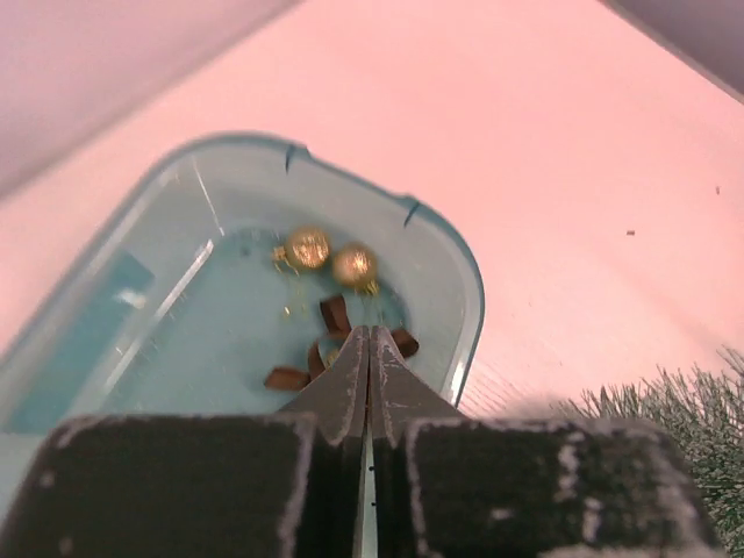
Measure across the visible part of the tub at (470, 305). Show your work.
True size: about 29.2 cm
Edge pixels: (10, 345), (464, 240)
Apparent size = sqrt((464 - 10)^2 + (345 - 240)^2) = 466 px
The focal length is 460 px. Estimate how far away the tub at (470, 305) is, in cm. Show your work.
Depth = focal length * true size / apparent size = 460 * 29.2 / 466 = 28.8 cm
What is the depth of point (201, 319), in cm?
35.8
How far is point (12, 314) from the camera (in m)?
0.34
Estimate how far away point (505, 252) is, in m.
0.43
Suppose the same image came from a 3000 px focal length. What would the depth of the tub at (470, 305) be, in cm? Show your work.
Depth = focal length * true size / apparent size = 3000 * 29.2 / 466 = 188.0 cm
